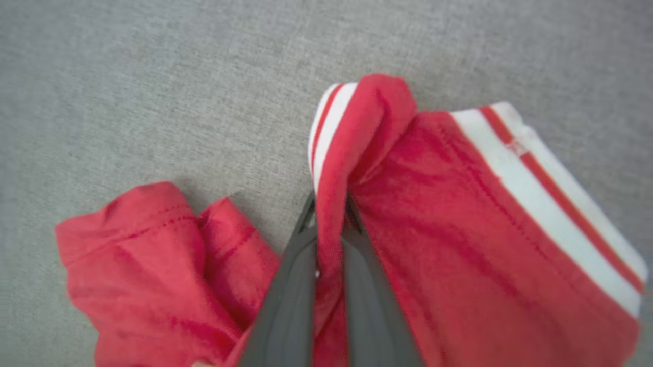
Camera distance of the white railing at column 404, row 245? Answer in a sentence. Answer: There isn't a white railing in this view.
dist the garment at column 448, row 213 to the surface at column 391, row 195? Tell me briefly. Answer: Roughly 2.1cm.
